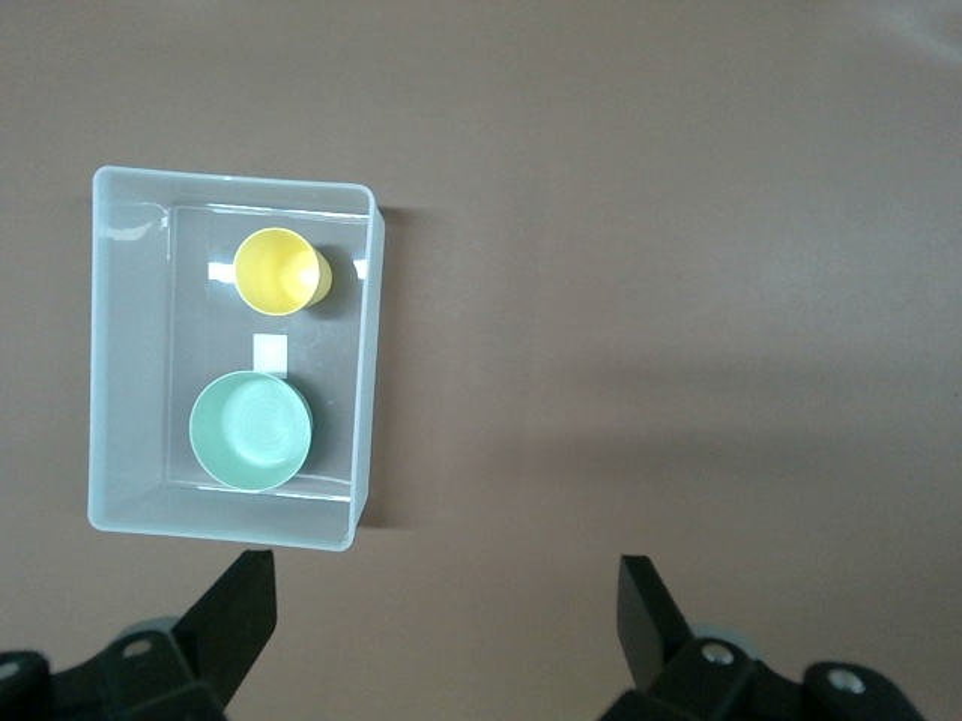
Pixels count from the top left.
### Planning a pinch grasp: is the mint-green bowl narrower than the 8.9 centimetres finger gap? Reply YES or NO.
NO.

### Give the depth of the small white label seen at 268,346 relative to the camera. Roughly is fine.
Roughly 60 centimetres.

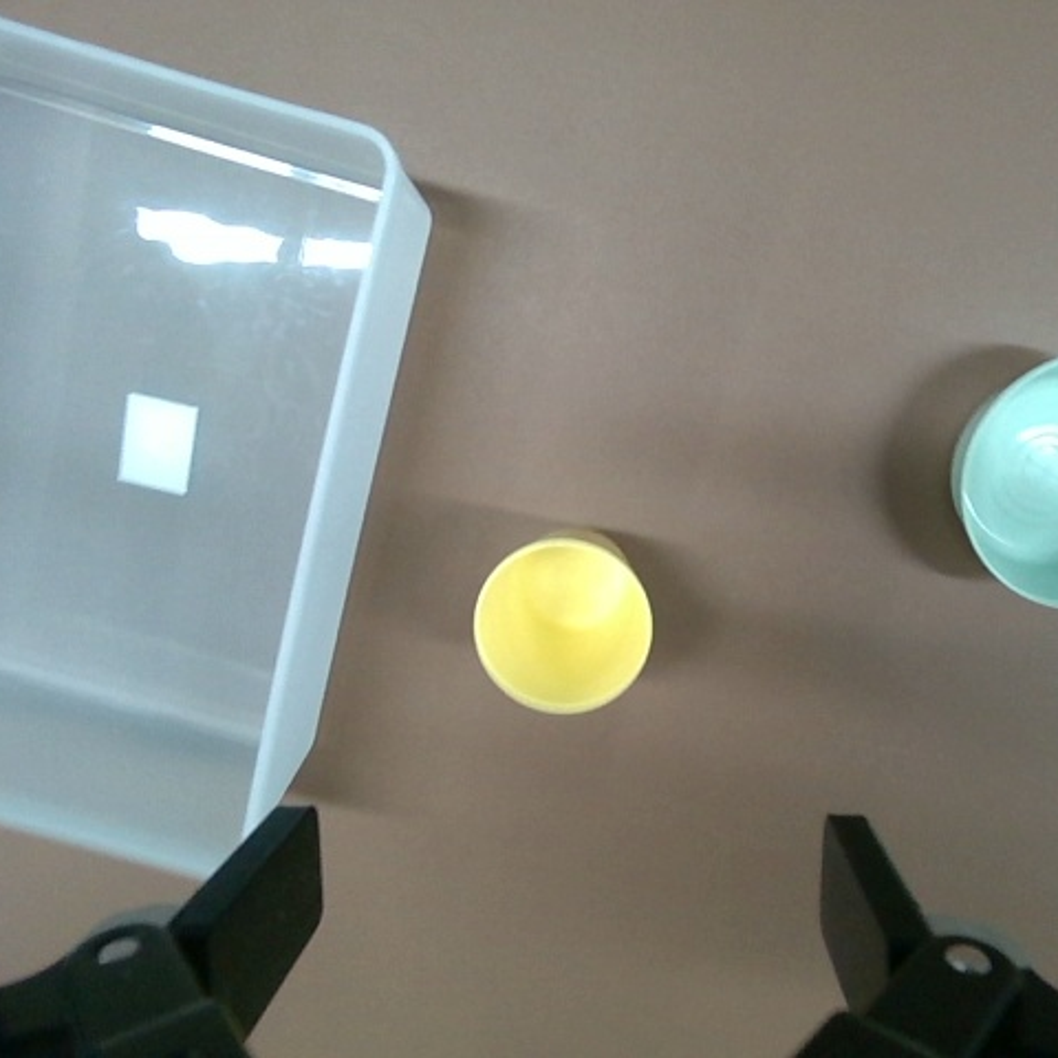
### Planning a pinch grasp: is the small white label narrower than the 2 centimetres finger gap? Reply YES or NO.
NO.

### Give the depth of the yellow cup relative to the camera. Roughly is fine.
Roughly 45 centimetres.

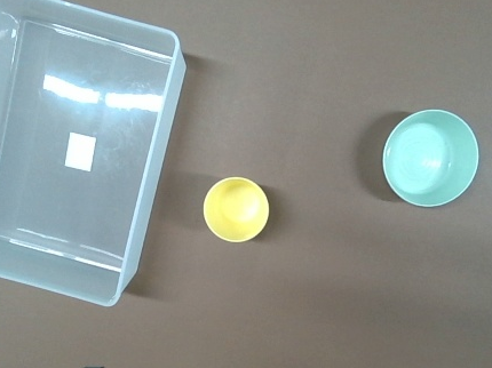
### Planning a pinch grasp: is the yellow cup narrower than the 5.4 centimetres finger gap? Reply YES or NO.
NO.

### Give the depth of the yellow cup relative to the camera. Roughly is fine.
Roughly 60 centimetres.

